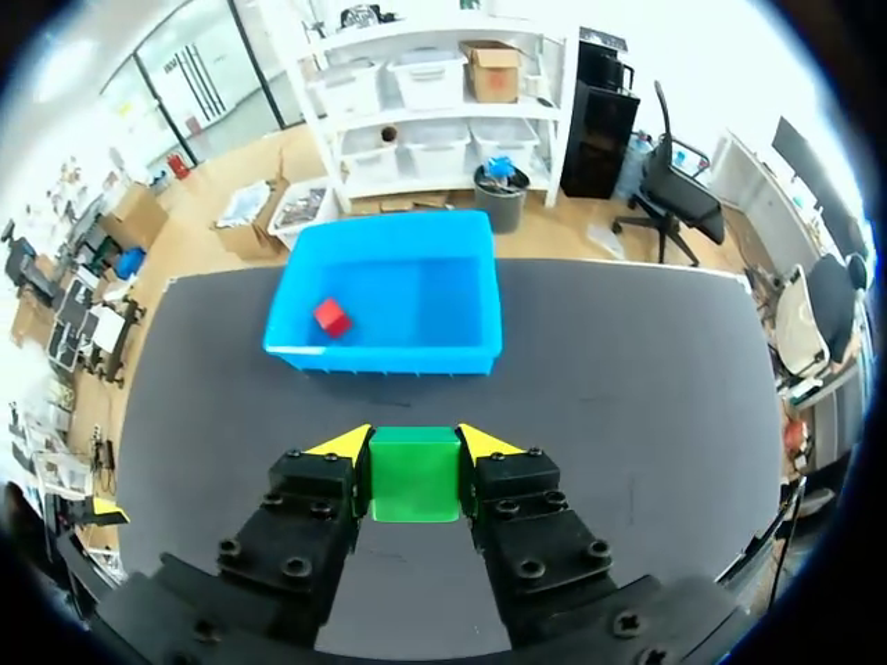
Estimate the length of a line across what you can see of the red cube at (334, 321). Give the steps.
Real span ~ 4.4 cm
Edges: (320, 303), (344, 334)
Apparent span = sqrt((344 - 320)**2 + (334 - 303)**2) = 39 px
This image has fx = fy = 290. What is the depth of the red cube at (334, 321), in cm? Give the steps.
Depth = focal length * real span / apparent span = 290 * 4.4 / 39 = 32.7 cm
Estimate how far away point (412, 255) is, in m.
0.36
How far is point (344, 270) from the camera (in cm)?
37.0
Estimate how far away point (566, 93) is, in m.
0.81
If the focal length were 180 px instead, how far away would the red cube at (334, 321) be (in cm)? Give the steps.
Depth = focal length * real span / apparent span = 180 * 4.4 / 39 = 20.3 cm
